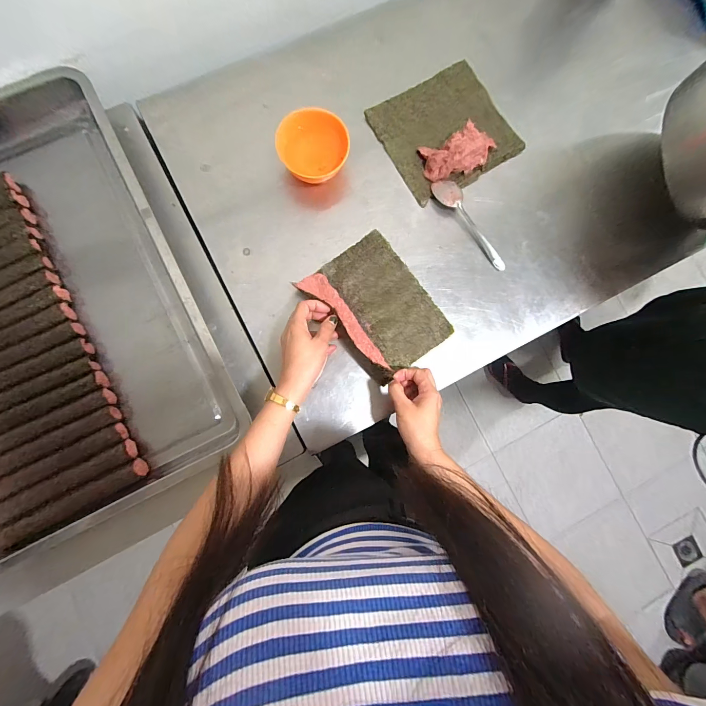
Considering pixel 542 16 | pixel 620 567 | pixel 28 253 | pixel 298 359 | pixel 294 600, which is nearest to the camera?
pixel 294 600

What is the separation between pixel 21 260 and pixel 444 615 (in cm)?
64.6

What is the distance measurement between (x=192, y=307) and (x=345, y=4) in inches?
24.77

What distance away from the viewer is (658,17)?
58.4cm

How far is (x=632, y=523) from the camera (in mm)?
1298

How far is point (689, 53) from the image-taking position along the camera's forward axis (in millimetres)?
575

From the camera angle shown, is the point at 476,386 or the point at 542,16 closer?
the point at 542,16

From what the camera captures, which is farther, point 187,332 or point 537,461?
point 537,461

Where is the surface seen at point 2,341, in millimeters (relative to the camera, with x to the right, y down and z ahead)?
(-478, -16, 448)

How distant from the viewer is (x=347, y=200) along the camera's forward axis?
1.723ft

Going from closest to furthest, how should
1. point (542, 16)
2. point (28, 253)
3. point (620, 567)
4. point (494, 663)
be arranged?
point (494, 663) → point (28, 253) → point (542, 16) → point (620, 567)

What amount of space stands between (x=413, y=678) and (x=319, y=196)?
21.80 inches

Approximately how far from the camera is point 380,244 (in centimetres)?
50.8

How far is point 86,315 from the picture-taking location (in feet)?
1.628

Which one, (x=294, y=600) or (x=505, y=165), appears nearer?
(x=294, y=600)

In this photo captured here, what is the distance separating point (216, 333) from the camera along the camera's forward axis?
482 millimetres

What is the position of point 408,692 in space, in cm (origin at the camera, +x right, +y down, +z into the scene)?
(2.4, 14.7, 14.2)

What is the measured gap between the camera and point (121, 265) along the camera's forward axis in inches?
19.03

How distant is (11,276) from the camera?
1.493 feet

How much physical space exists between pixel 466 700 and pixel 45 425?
1.842ft

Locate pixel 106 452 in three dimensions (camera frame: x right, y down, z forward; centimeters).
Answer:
(-33.4, 13.5, 44.5)

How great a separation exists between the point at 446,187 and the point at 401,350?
0.861 feet

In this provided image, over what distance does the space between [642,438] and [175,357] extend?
66.05 inches
